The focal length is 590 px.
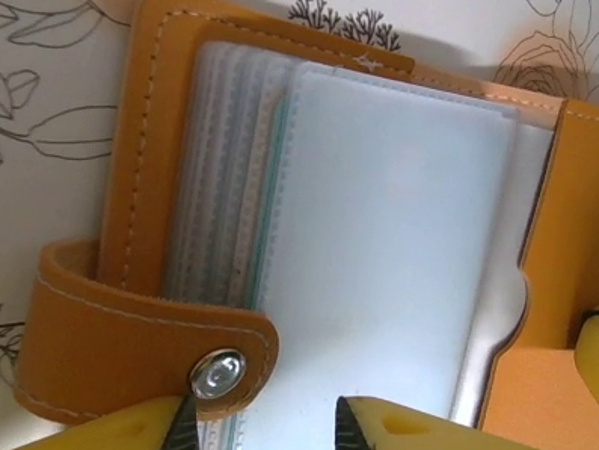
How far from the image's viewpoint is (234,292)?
96 millimetres

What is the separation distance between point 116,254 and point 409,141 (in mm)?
55

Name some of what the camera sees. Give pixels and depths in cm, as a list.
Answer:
- metal snap (216, 373): 8.9 cm

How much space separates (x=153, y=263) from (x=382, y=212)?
42 mm

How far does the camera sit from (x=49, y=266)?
0.080 m

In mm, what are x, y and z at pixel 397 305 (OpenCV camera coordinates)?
(19, 16, 118)

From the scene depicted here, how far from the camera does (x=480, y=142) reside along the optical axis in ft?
0.392

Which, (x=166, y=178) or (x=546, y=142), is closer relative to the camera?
(x=166, y=178)

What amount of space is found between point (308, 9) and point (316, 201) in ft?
0.121

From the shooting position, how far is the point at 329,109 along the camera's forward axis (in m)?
0.096

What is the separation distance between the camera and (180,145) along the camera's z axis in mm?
92

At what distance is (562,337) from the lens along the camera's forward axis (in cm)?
15.5

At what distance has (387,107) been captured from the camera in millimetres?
102

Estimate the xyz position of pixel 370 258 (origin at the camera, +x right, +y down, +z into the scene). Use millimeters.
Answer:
(13, 6, 110)

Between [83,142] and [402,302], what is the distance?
0.067m

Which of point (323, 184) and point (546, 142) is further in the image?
point (546, 142)

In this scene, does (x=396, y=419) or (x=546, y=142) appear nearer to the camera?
(x=396, y=419)

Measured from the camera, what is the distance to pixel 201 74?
0.295 feet
